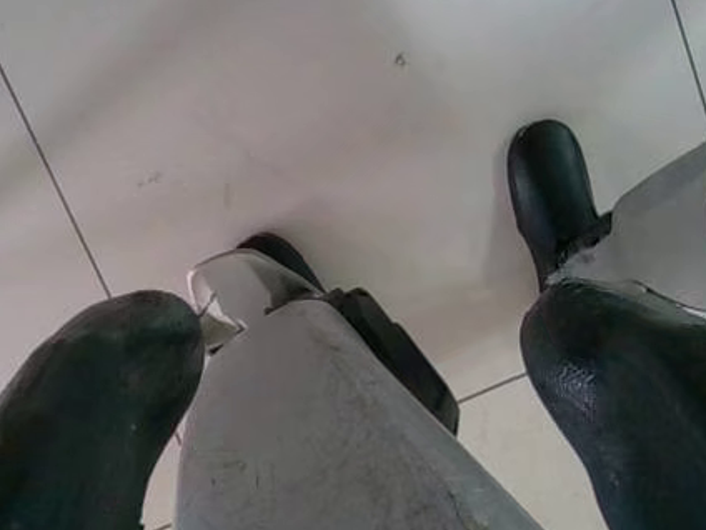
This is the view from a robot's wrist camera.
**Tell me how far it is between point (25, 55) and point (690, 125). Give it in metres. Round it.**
0.60m

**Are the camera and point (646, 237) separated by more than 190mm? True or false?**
True.

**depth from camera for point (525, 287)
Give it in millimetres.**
Its depth is about 654mm.

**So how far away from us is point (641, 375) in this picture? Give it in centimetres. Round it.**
Its depth is about 8cm.

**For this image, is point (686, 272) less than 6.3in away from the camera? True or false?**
False.

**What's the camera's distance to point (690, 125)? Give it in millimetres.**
Estimated at 641mm.

